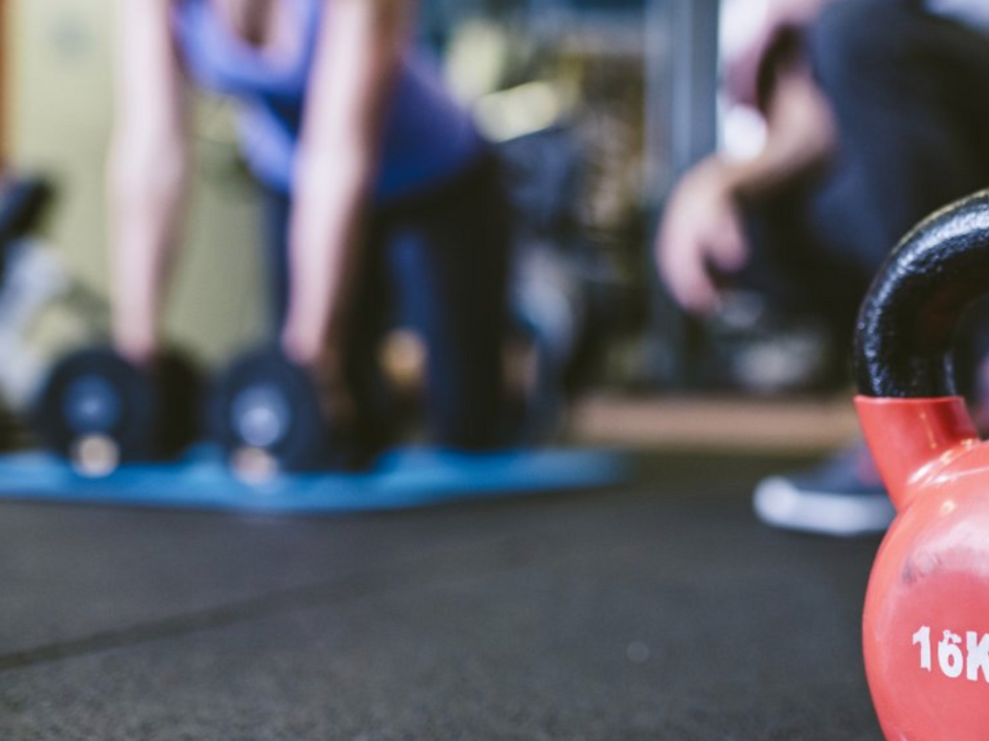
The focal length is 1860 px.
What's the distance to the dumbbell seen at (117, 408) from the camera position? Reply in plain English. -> The distance between the lens and the dumbbell seen at (117, 408) is 3.13 m.
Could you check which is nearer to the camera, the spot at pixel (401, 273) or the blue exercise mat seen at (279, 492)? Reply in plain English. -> Looking at the spot at pixel (401, 273) and the blue exercise mat seen at (279, 492), what sits nearer the lens is the blue exercise mat seen at (279, 492).
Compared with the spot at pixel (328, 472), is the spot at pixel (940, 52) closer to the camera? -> yes
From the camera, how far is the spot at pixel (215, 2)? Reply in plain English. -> The depth of the spot at pixel (215, 2) is 3.08 m.
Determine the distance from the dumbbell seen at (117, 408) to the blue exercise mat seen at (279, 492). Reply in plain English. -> The Euclidean distance from the dumbbell seen at (117, 408) to the blue exercise mat seen at (279, 492) measures 0.40 m.
